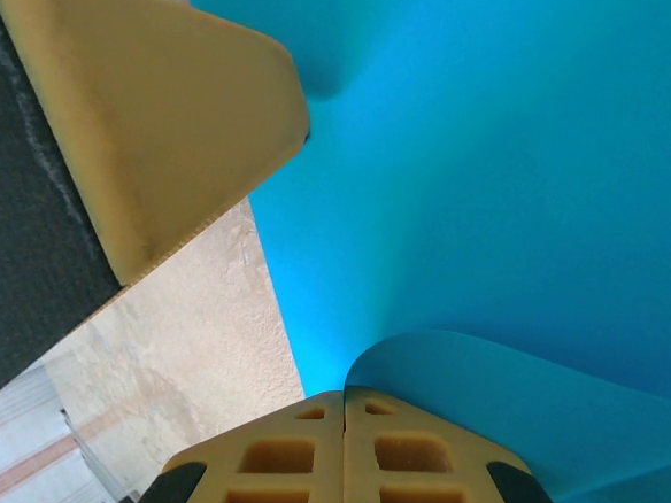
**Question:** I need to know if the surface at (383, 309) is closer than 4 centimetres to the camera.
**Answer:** No.

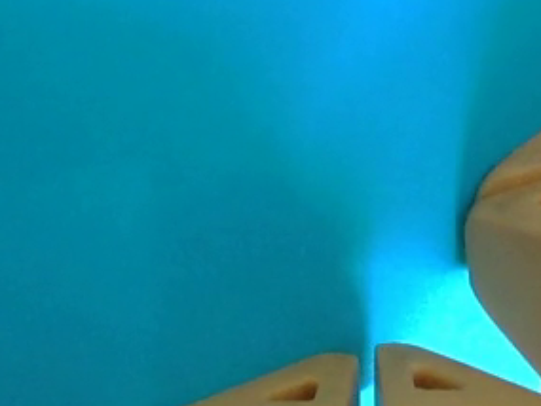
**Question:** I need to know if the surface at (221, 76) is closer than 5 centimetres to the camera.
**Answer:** No.

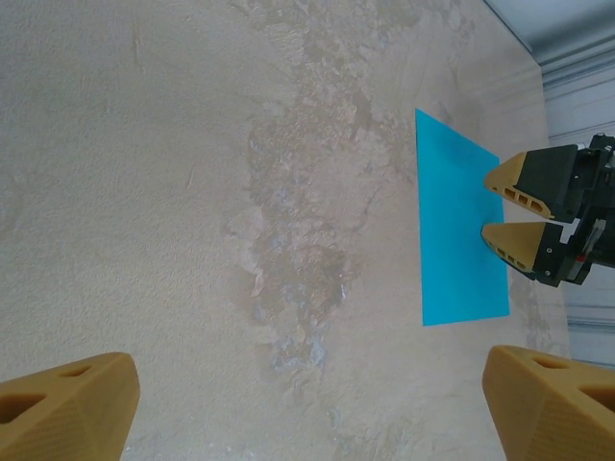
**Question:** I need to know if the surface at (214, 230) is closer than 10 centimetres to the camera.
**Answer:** No.

